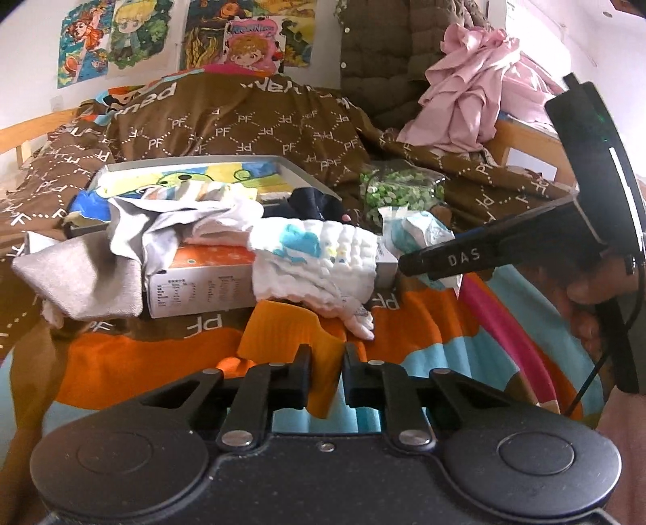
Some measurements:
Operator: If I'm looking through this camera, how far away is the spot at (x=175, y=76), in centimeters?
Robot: 62.2 centimeters.
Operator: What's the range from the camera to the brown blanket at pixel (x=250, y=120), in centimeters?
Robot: 61.4 centimeters.
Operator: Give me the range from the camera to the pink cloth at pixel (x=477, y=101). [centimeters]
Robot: 51.3 centimeters.
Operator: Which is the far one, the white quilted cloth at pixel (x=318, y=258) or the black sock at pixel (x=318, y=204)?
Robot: The black sock.
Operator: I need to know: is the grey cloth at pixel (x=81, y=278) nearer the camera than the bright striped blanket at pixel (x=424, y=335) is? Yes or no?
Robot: Yes.
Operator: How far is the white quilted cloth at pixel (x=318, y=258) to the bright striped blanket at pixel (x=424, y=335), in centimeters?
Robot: 11.2 centimeters.
